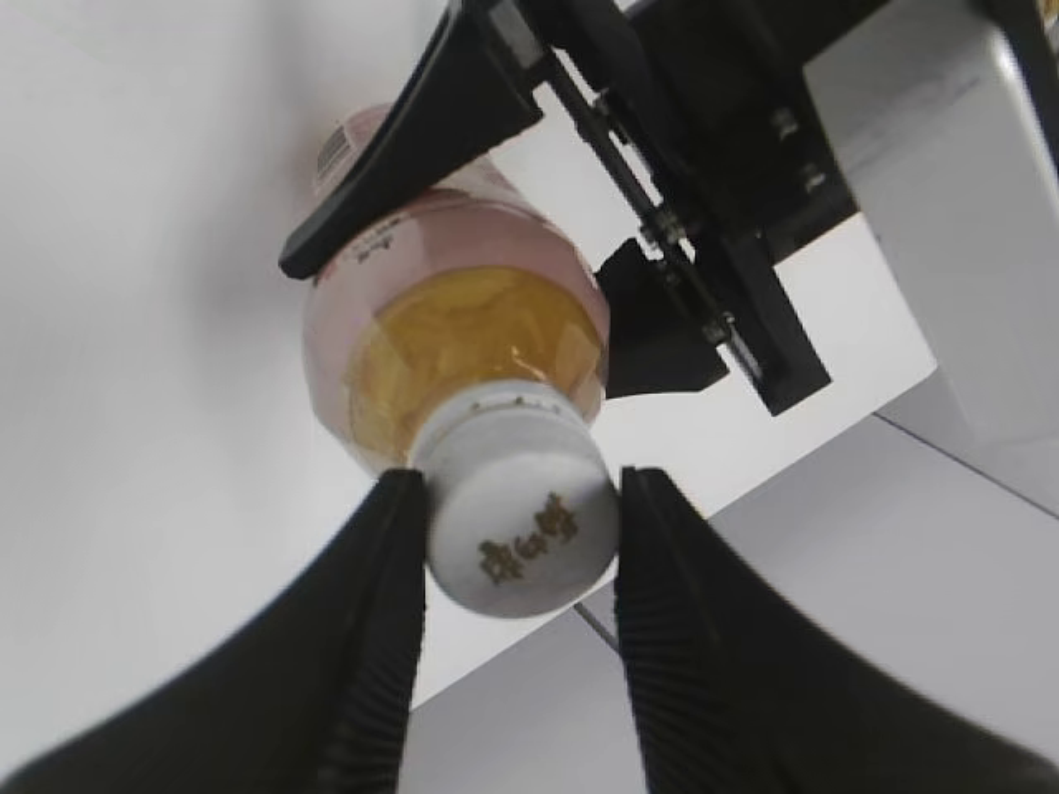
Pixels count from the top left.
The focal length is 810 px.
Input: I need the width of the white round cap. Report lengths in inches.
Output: 1.0 inches
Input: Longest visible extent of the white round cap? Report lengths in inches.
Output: 1.4 inches
